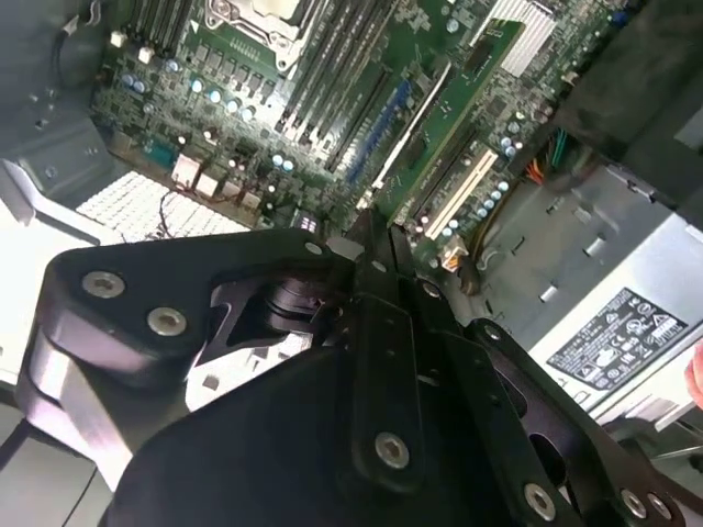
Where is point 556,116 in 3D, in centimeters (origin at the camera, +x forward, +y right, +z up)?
(30.4, 14.5, 10.1)

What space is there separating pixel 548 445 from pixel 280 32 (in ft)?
0.99

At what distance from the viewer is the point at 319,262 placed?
0.11m

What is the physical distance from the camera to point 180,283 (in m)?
0.08

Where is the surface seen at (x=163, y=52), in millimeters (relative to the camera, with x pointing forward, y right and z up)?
(309, -134, 149)

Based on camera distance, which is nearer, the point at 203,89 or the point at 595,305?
the point at 595,305

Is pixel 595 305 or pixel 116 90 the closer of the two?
pixel 595 305

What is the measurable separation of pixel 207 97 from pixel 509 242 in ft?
0.84

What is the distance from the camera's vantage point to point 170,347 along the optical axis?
0.07 metres

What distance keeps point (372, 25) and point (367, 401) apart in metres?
0.30

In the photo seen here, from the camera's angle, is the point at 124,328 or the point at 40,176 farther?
the point at 40,176

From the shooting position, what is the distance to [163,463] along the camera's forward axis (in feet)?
0.18

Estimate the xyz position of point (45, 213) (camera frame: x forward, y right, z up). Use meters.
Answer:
(0.237, -0.167, 0.026)

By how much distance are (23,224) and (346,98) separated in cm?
22.4

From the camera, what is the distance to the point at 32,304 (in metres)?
0.47

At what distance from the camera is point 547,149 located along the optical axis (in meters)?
0.32

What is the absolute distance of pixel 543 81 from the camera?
0.32 metres

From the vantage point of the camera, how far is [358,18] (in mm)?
300

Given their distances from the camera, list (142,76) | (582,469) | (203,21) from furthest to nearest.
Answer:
(142,76) → (203,21) → (582,469)

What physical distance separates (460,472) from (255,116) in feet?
1.04

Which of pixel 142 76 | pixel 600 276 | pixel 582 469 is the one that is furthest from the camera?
pixel 142 76

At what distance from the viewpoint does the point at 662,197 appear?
0.718ft

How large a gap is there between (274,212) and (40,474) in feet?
5.24
